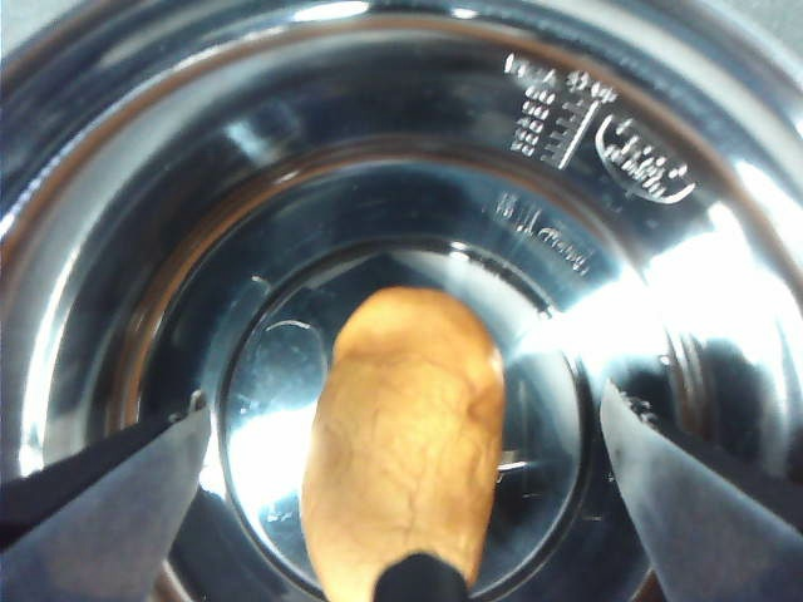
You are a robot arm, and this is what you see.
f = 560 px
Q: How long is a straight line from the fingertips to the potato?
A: 3.5 cm
